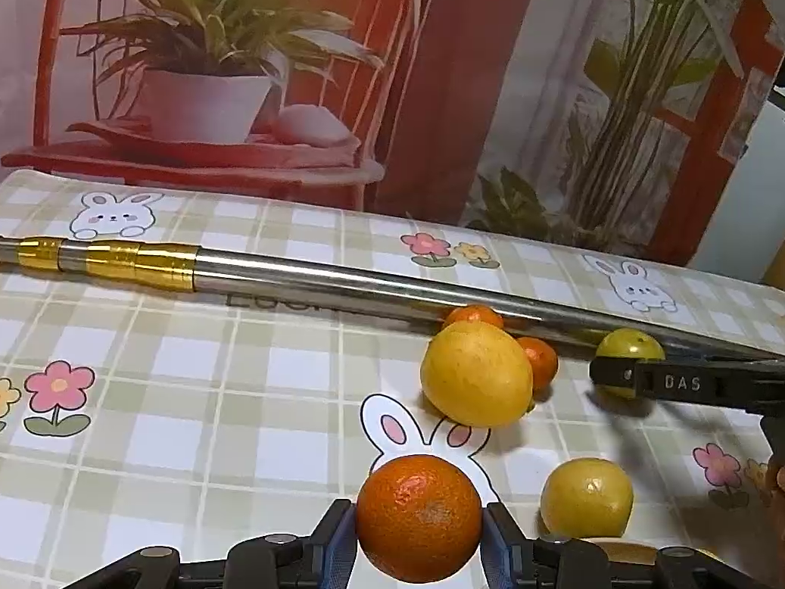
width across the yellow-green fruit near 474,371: 0.060 metres
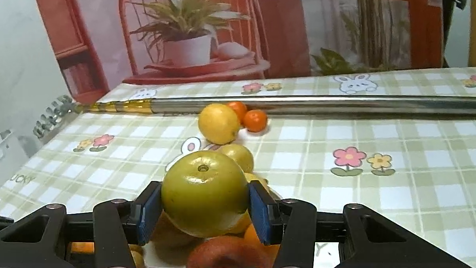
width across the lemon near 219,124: 0.061 metres
